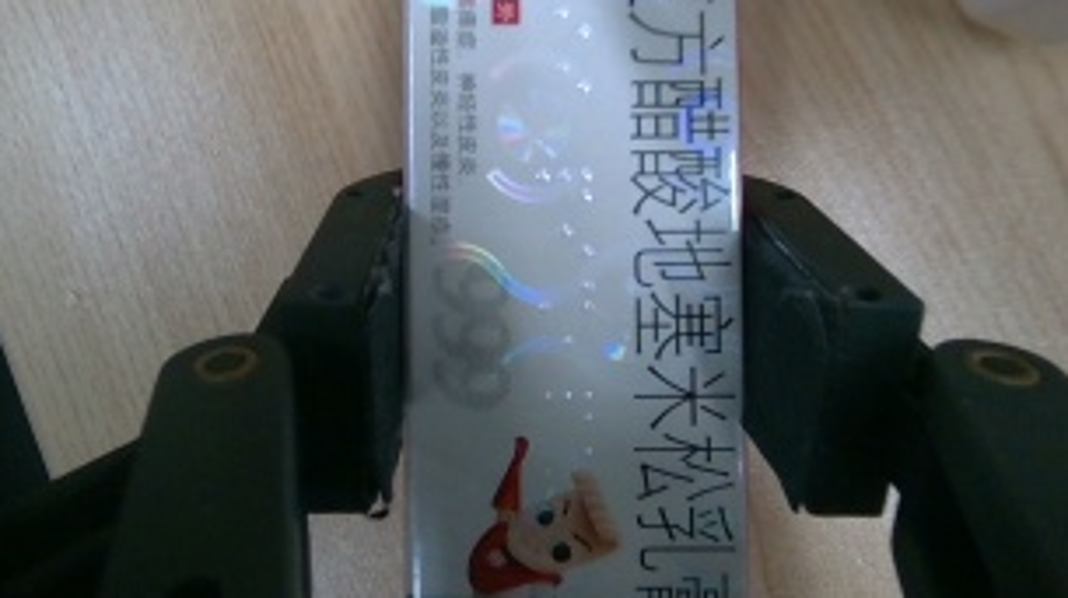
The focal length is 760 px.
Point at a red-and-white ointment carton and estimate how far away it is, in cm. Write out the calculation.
Pixel: (576, 319)
Edges: (407, 188), (737, 188)
Size in the image = 737 - 407 = 330 px
Actual size ≈ 3.6 cm
Depth = focal length * actual size / size in the image = 760 * 3.6 / 330 = 8.3 cm
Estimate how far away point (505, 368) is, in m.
0.08
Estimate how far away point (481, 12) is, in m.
0.09
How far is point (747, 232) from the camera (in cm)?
8.4
